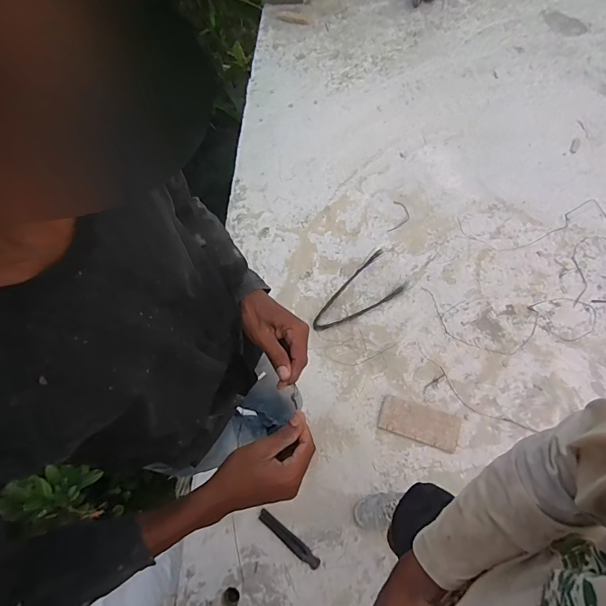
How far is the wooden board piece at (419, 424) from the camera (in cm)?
148.2
